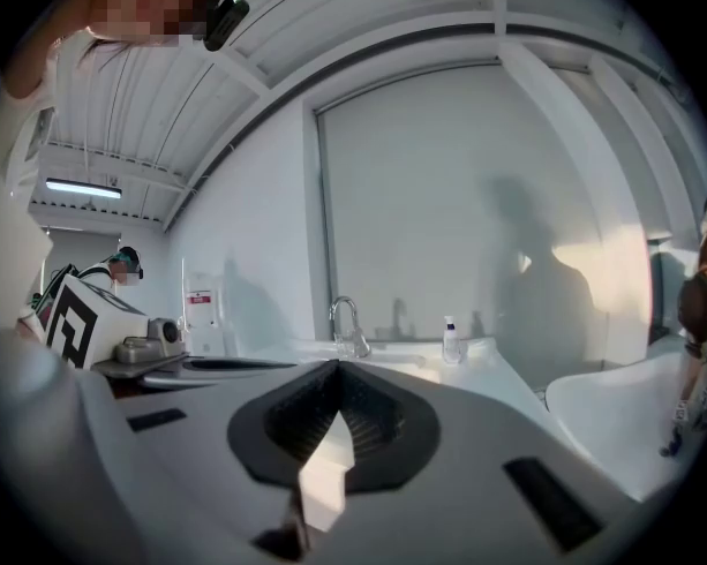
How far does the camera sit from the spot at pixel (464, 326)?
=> 0.682 m
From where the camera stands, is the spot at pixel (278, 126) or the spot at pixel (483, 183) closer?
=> the spot at pixel (483, 183)
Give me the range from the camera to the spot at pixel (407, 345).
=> 0.641 m
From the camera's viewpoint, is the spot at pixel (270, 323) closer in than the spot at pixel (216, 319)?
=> yes
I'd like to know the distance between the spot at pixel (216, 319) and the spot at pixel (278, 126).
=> 1.587 m
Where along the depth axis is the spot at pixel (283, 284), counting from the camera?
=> 0.911 m
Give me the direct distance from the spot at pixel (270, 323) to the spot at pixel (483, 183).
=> 1.340 m
